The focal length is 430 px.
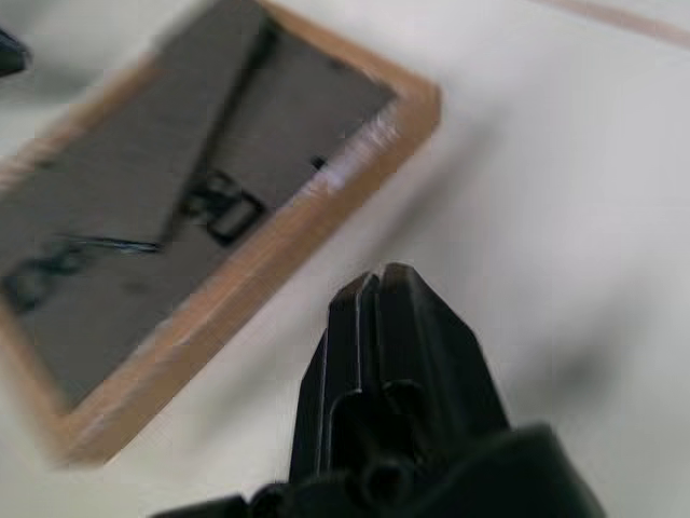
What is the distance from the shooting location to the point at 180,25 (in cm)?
20.2

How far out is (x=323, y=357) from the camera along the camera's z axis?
0.252 feet

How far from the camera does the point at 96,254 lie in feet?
0.483

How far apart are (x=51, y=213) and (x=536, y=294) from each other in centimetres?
18.6

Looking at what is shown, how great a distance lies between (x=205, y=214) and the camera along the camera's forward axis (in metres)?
0.144

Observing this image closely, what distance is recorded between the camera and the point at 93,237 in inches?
5.95

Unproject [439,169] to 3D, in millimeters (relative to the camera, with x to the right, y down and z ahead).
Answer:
(40, -35, 170)

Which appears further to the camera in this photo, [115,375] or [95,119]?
[95,119]

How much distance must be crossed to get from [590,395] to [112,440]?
15.0 cm

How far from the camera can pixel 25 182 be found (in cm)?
18.2

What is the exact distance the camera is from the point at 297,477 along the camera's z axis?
0.206 feet

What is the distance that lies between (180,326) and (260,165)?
60mm

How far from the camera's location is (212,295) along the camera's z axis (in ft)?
0.457

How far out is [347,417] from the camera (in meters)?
0.066

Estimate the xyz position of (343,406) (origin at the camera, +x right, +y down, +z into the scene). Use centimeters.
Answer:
(0.1, 2.3, 6.6)

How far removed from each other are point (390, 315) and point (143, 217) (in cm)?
10.9

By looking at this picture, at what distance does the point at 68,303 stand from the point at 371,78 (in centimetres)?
13.8

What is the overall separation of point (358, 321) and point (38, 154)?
0.610ft

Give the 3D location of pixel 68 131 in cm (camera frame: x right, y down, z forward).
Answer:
(-12.1, -5.7, 18.8)
